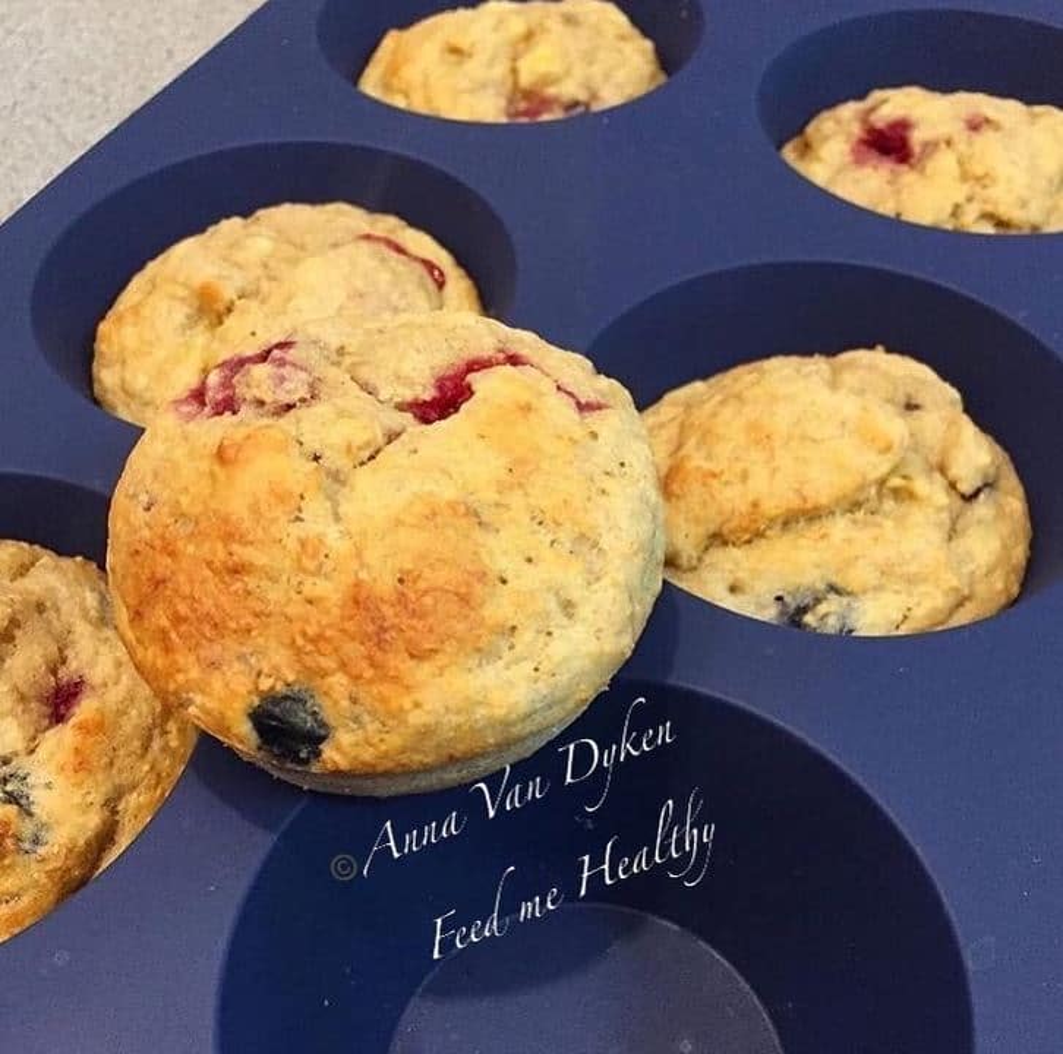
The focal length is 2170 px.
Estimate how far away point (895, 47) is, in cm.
33.9
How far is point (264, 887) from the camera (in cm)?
24.0
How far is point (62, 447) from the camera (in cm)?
27.5
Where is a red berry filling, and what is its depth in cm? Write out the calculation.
Position in the image: (463, 390)
Edge pixels: (400, 403), (605, 403)
Size in the image = 605 − 400 = 205 px
True size ≈ 2.2 cm
Distance = focal length × true size ÷ size in the image = 2170 × 2.2 ÷ 205 = 23.3 cm
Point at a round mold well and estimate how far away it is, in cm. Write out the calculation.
Position in the image: (246, 191)
Edge pixels: (40, 270), (470, 191)
Size in the image = √((470 − 40)² + (270 − 191)²) = 437 px
True size ≈ 6.3 cm
Distance = focal length × true size ÷ size in the image = 2170 × 6.3 ÷ 437 = 31.3 cm
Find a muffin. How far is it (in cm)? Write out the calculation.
Position in the image: (390, 551)
Edge pixels: (117, 599), (658, 498)
Size in the image = √((658 − 117)² + (599 − 498)²) = 550 px
True size ≈ 5.8 cm
Distance = focal length × true size ÷ size in the image = 2170 × 5.8 ÷ 550 = 22.9 cm
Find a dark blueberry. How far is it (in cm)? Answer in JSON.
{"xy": [811, 612], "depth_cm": 26.9}
